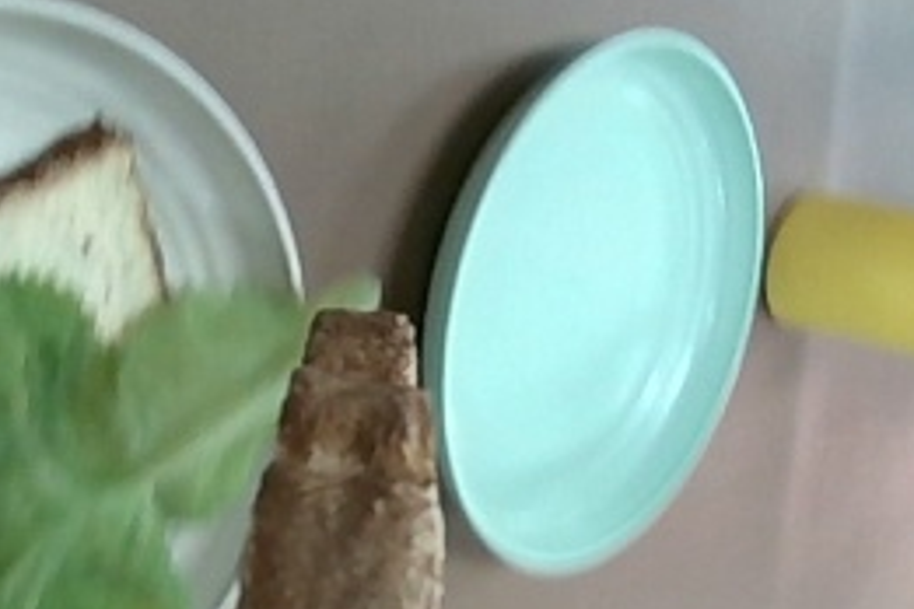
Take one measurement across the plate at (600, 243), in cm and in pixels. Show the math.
Physical size: about 19.8 cm
Edges: (524, 569), (660, 30)
Size in pixels = sqrt((660 - 524)^2 + (569 - 30)^2) = 556 px
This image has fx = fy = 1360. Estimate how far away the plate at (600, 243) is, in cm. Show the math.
Distance from the camera = focal length * physical size / size in pixels = 1360 * 19.8 / 556 = 48.4 cm
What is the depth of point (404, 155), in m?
0.431
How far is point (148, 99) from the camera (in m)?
0.329
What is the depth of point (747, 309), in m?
0.572
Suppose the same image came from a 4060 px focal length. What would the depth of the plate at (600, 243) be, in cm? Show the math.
Distance from the camera = focal length * physical size / size in pixels = 4060 * 19.8 / 556 = 144.6 cm
